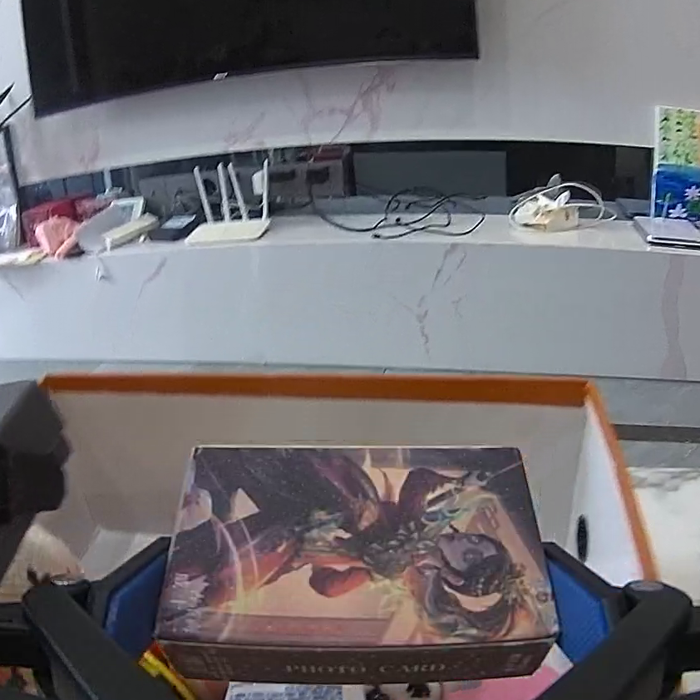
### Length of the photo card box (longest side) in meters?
0.075

